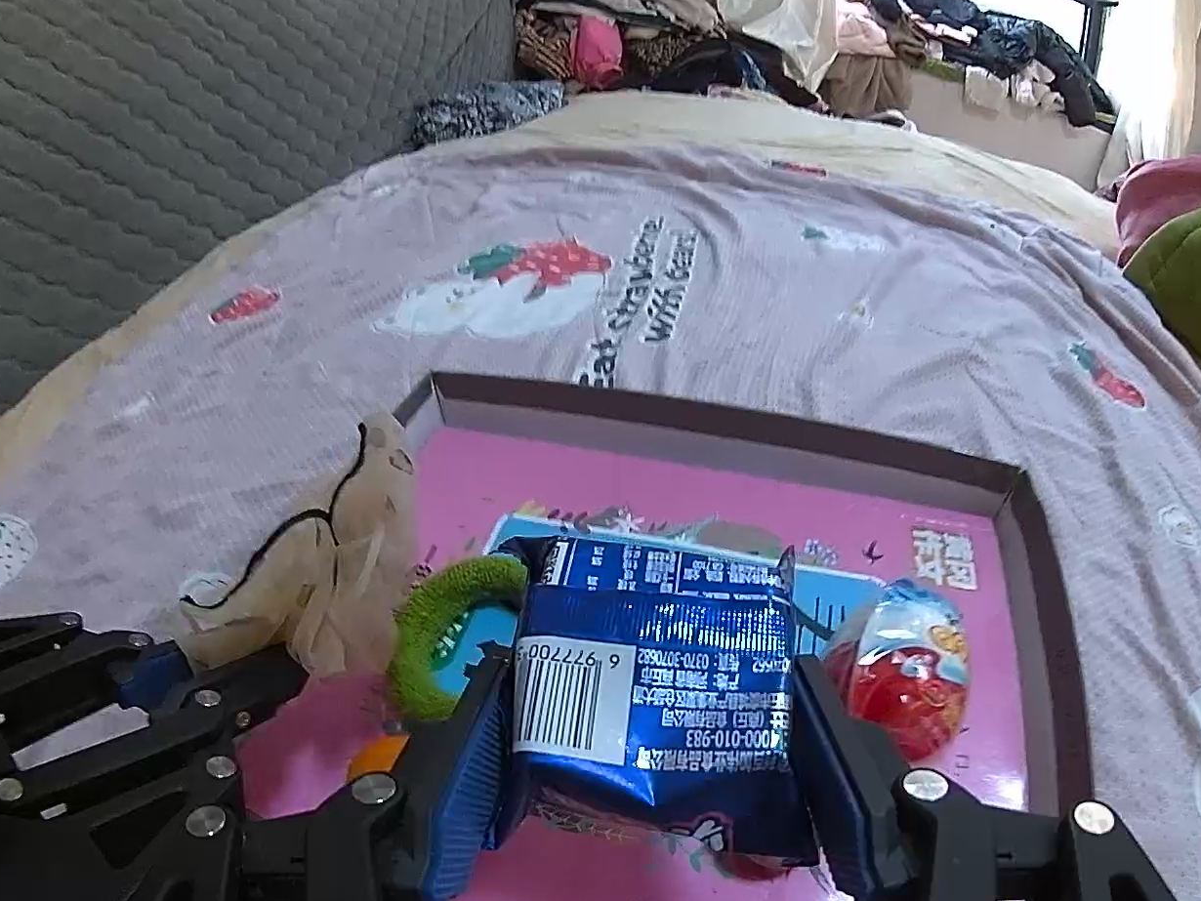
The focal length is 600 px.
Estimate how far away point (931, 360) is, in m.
0.348
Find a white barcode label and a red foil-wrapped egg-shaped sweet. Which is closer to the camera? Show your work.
White barcode label: pixel (573, 701), depth ≈ 9.7 cm
Red foil-wrapped egg-shaped sweet: pixel (902, 672), depth ≈ 15.3 cm
Compare the depths: 9.7 < 15.3
Answer: white barcode label
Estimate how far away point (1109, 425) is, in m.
0.307
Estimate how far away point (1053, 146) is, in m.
1.767
